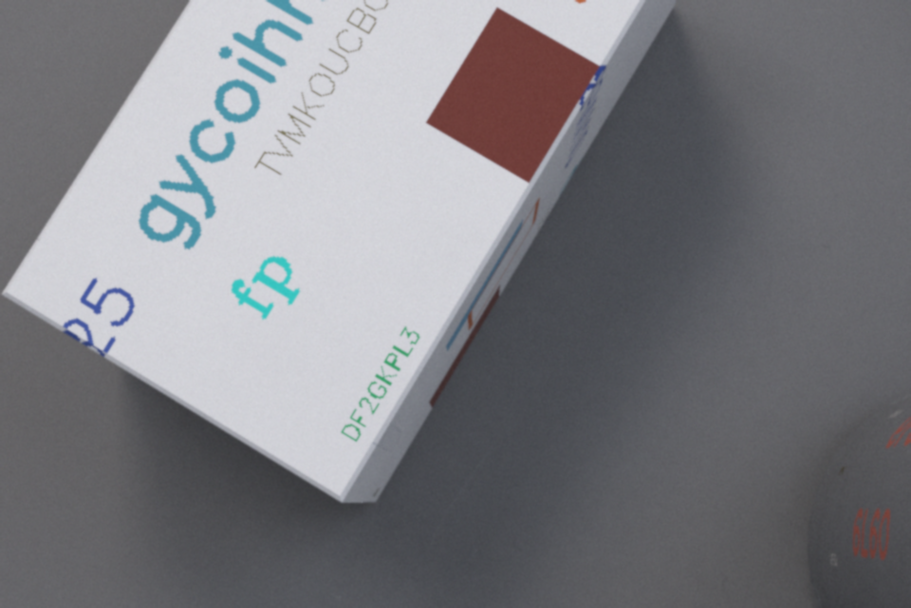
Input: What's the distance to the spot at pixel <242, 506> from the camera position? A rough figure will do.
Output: Approximately 13 inches
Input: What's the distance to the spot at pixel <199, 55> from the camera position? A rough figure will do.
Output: Approximately 10 inches
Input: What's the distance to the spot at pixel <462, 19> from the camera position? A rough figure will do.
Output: Approximately 10 inches
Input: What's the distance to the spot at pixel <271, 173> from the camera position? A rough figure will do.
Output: Approximately 10 inches
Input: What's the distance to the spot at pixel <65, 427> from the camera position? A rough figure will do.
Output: Approximately 13 inches
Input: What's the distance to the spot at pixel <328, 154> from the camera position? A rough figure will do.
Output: Approximately 10 inches
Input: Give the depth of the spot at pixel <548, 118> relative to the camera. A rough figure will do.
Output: Approximately 10 inches
